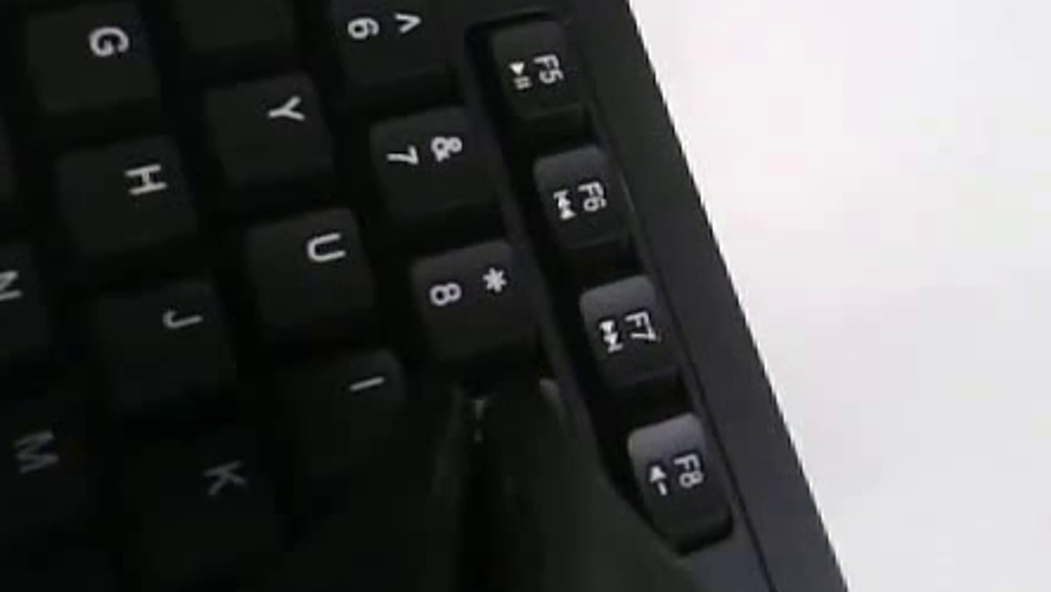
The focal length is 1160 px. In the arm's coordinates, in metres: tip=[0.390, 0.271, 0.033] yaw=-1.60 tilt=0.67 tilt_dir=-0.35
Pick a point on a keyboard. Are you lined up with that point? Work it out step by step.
Keyboard: pixel (183, 84)
Spot straight below the gripper: (425, 528)
Offset right in the image ≈ -0.033 m
Offset up in the image ≈ 0.055 m
Image right, in the arm's axes = (cos(yaw), sin(yaw)) = (cos(-1.60), sin(-1.60)) = (-0.029, -1.000)
Image up, in the arm's axes = (-sin(yaw), cos(yaw)) = (1.000, -0.029)
Move = offset right × image right + offset up × image up = -0.033 × (-0.029, -1.000) + 0.055 × (1.000, -0.029) = (0.056, 0.031) m
Goal = tip + move = (0.390, 0.271) + (0.056, 0.031) = (0.446, 0.302) m
Distance to move = √(0.056² + 0.031²) = 0.064 m
Lined up (within 0.02 m)? 0.064 ≥ 0.02, so no
